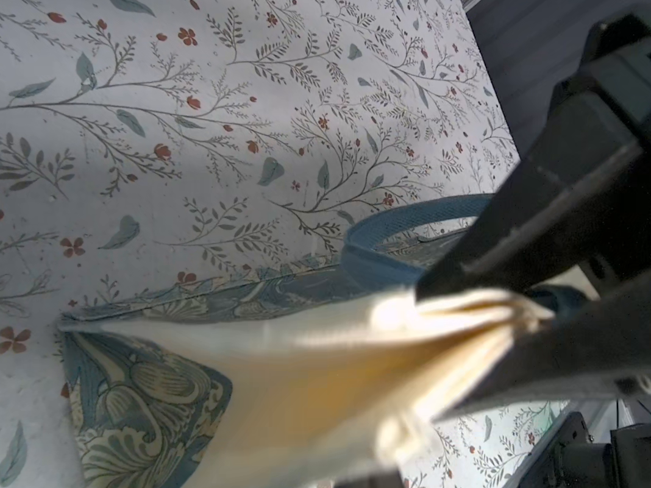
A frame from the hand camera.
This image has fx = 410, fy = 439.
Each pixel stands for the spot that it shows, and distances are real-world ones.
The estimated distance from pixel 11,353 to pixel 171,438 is 3.6 inches.
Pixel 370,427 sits 3.3 inches from the camera.
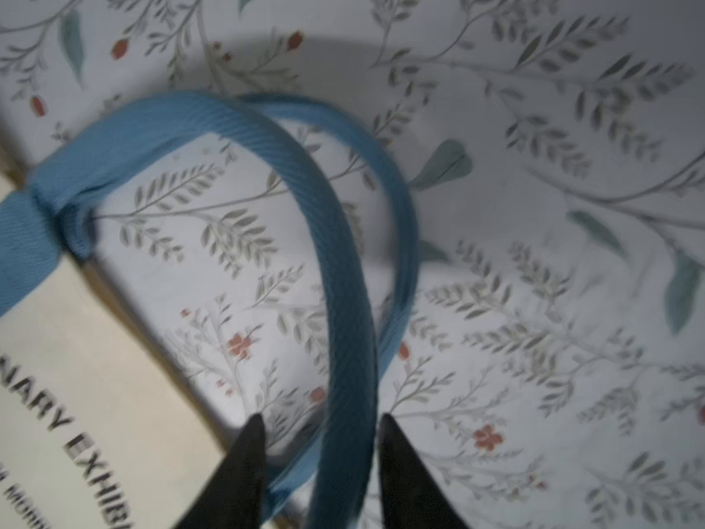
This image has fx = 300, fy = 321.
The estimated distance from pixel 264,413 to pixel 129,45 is 7.4 inches.
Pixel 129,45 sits 5.3 inches from the camera.
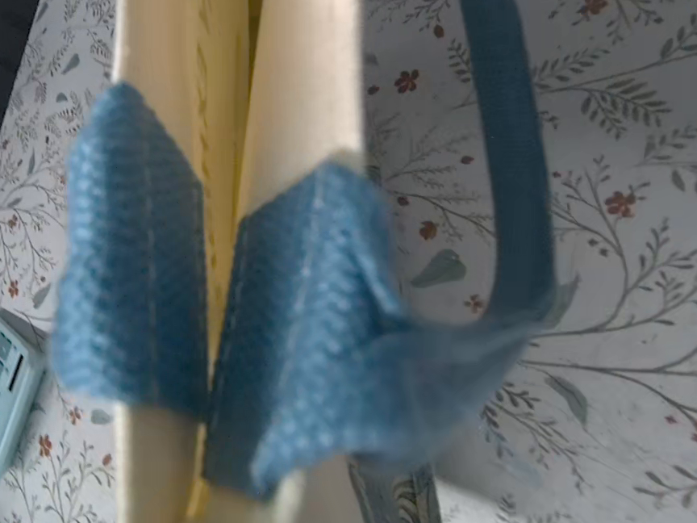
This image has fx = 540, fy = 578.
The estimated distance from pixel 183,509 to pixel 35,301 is 20.8 inches.
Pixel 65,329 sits 2.2 inches from the camera.
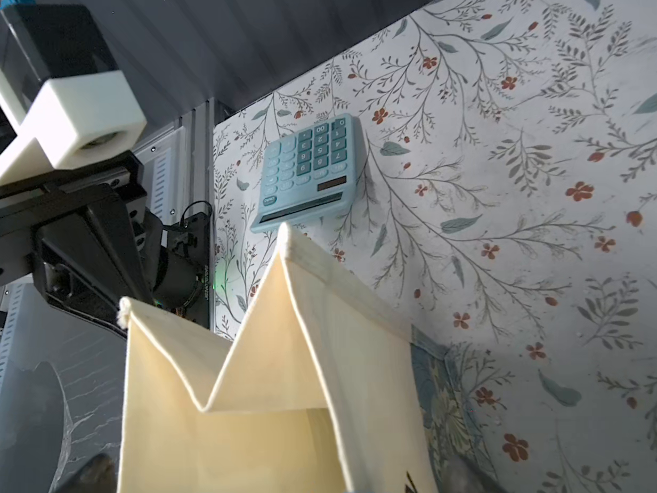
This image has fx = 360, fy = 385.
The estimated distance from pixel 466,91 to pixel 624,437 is 12.2 inches.
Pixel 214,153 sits 21.2 inches from the camera.
